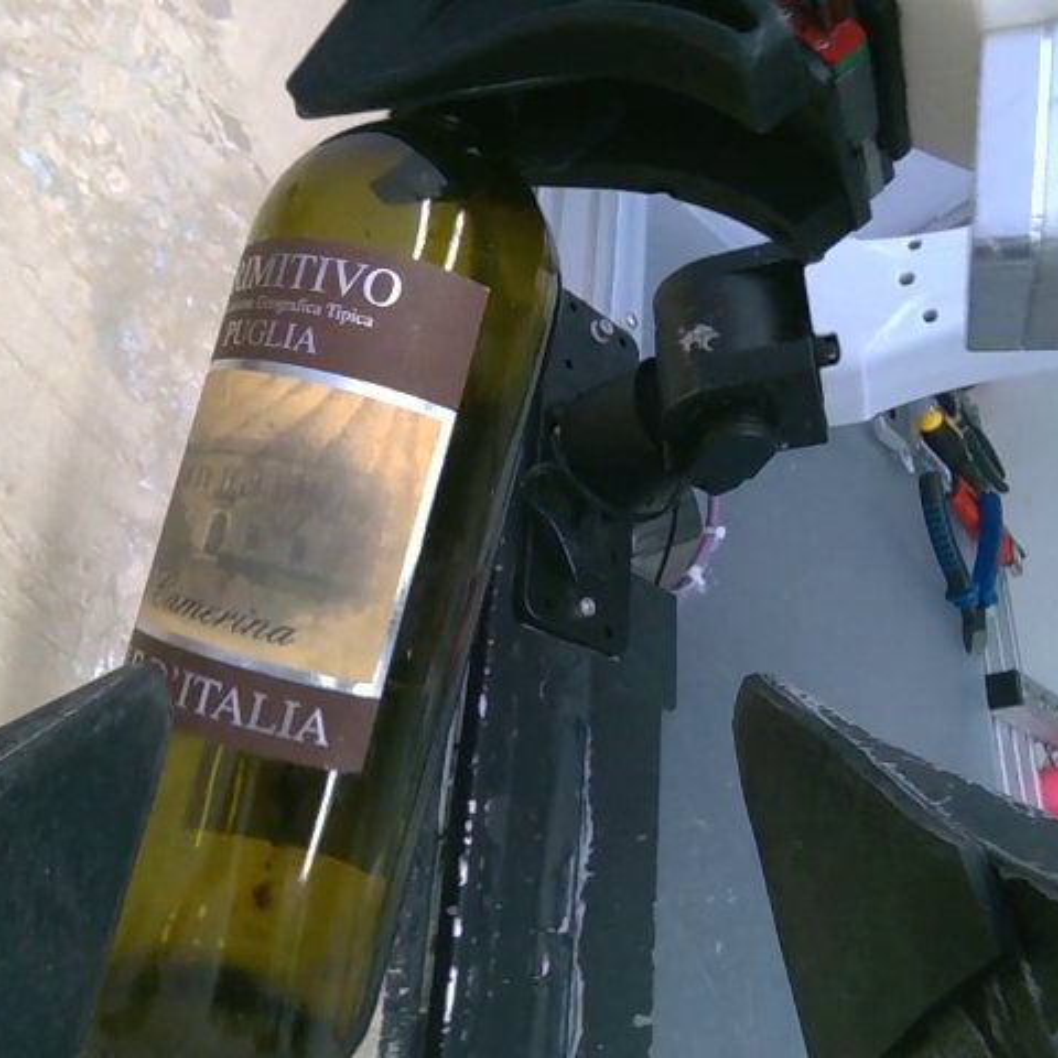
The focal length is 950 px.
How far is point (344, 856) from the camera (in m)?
0.183
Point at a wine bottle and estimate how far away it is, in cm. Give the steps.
Pixel: (318, 578)
Opposite edges: (157, 555), (470, 639)
Size in pixels = sqrt((470 - 157)^2 + (639 - 555)^2) = 324 px
Actual size ≈ 6.6 cm
Depth = focal length * actual size / size in pixels = 950 * 6.6 / 324 = 19.4 cm
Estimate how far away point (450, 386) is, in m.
0.191
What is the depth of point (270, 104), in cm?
43.7
